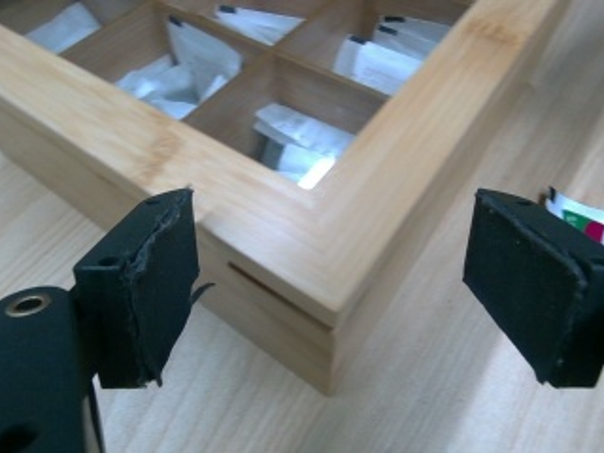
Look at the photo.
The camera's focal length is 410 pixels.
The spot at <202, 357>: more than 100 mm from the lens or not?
yep

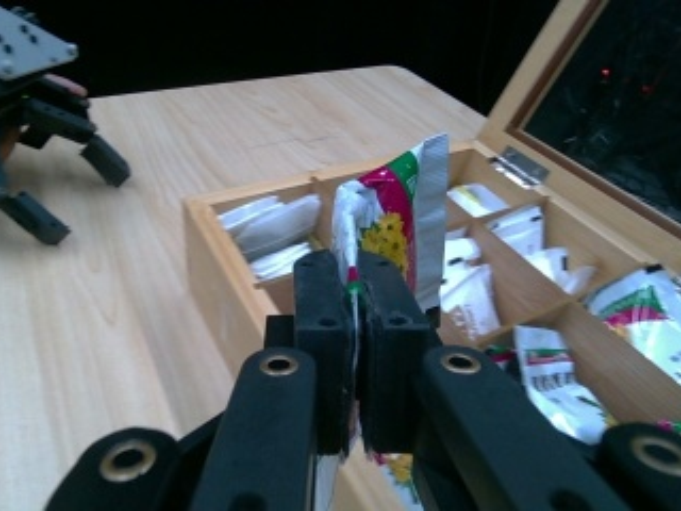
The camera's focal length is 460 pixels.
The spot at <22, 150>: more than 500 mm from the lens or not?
nope

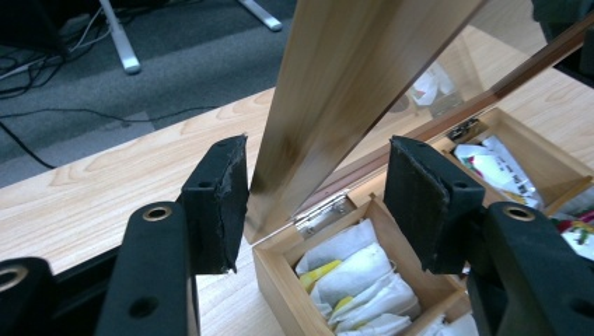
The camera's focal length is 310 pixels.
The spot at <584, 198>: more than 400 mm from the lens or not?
nope

